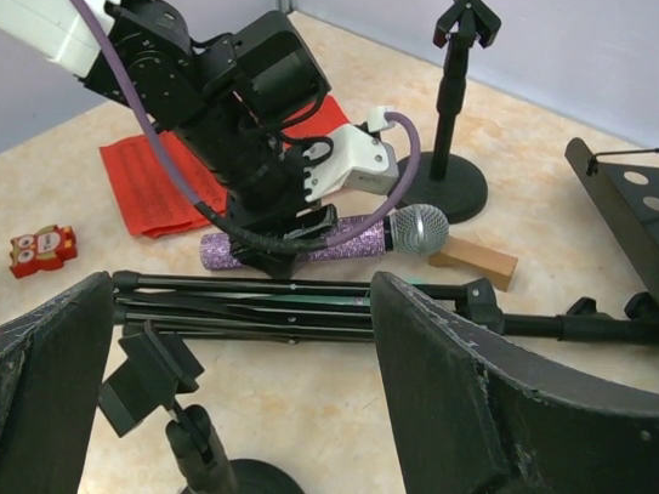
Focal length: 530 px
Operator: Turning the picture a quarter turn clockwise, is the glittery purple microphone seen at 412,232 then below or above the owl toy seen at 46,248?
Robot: below
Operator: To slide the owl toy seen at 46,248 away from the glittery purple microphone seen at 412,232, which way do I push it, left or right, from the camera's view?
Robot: left
